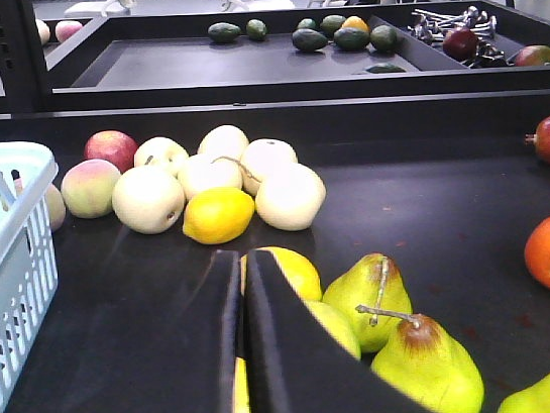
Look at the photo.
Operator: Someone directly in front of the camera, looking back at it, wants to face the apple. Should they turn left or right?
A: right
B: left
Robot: A
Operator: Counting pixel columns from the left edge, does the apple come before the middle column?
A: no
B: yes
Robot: B
